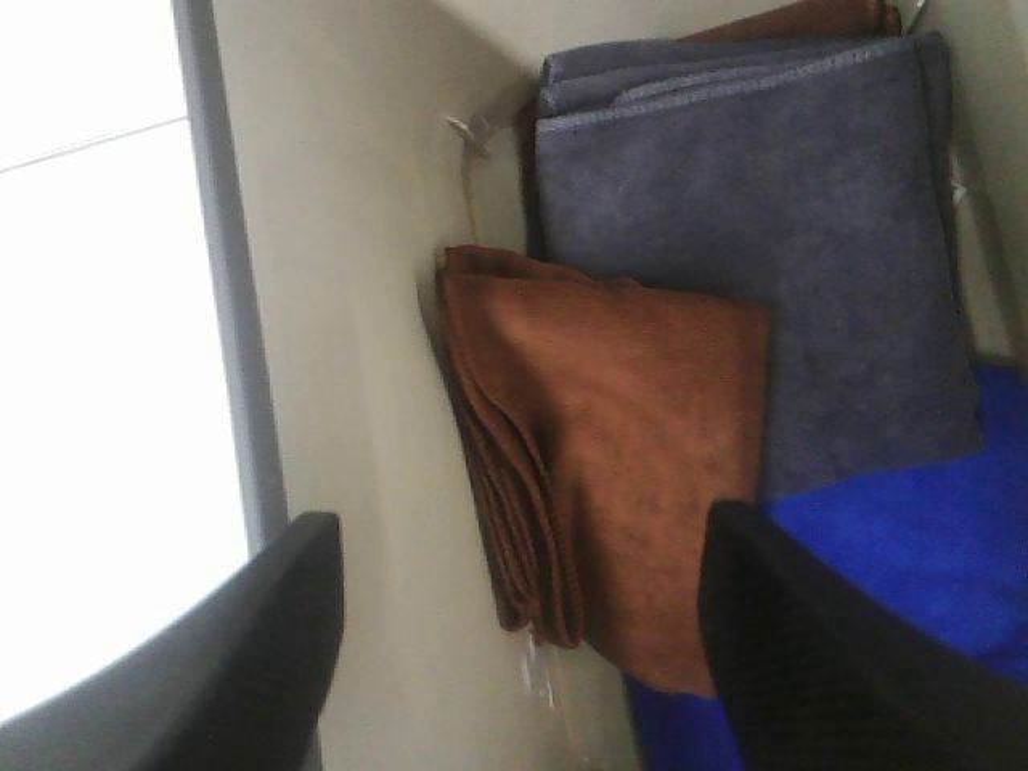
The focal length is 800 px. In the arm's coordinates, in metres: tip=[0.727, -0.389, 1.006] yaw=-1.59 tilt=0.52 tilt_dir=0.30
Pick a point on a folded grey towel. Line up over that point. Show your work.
Folded grey towel: at (755, 211)
Where the gripper would land: (591, 504)
Offset right in the picture ≈ 0.067 m
Offset up in the picture ≈ 0.117 m
Picture right, in the arm's axes = (cos(yaw), sin(yaw)) = (cos(-1.59), sin(-1.59)) = (-0.019, -1.000)
Picture up, in the arm's axes = (-sin(yaw), cos(yaw)) = (1.000, -0.019)
Move = offset right × picture right + offset up × picture up = 0.067 × (-0.019, -1.000) + 0.117 × (1.000, -0.019) = (0.116, -0.069) m
Goal = tip + move = (0.727, -0.389) + (0.116, -0.069) = (0.843, -0.458) m
Distance to move = √(0.116² + (-0.069)²) = 0.135 m
Lined up to begin with (within 0.02 m)? 0.135 ≥ 0.02, so no
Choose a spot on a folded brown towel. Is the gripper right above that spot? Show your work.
Folded brown towel: at (619, 474)
Where the gripper would land: (591, 504)
Offset right in the picture ≈ 0.011 m
Offset up in the picture ≈ 0.011 m
Picture right, in the arm's axes = (cos(yaw), sin(yaw)) = (cos(-1.59), sin(-1.59)) = (-0.019, -1.000)
Picture up, in the arm's axes = (-sin(yaw), cos(yaw)) = (1.000, -0.019)
Move = offset right × picture right + offset up × picture up = 0.011 × (-0.019, -1.000) + 0.011 × (1.000, -0.019) = (0.011, -0.011) m
Goal = tip + move = (0.727, -0.389) + (0.011, -0.011) = (0.738, -0.400) m
Distance to move = √(0.011² + (-0.011)²) = 0.016 m
Lined up (within 0.02 m)? 0.016 < 0.02, so yes
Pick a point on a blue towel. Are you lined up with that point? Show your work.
Blue towel: at (898, 580)
Where the gripper would land: (591, 504)
Offset right in the picture ≈ 0.118 m
Offset up in the picture ≈ -0.029 m
Picture right, in the arm's axes = (cos(yaw), sin(yaw)) = (cos(-1.59), sin(-1.59)) = (-0.019, -1.000)
Picture up, in the arm's axes = (-sin(yaw), cos(yaw)) = (1.000, -0.019)
Move = offset right × picture right + offset up × picture up = 0.118 × (-0.019, -1.000) + (-0.029) × (1.000, -0.019) = (-0.031, -0.117) m
Goal = tip + move = (0.727, -0.389) + (-0.031, -0.117) = (0.696, -0.506) m
Distance to move = √((-0.031)² + (-0.117)²) = 0.121 m
Lined up (within 0.02 m)? 0.121 ≥ 0.02, so no
